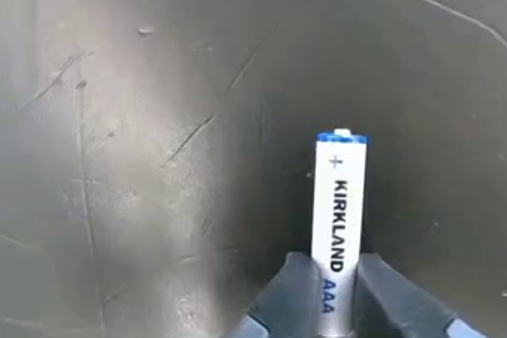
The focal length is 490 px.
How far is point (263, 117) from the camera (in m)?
0.10
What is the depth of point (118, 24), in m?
0.10
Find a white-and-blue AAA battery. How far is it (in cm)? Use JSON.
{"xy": [338, 223], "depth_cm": 9.8}
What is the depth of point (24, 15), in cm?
9.8
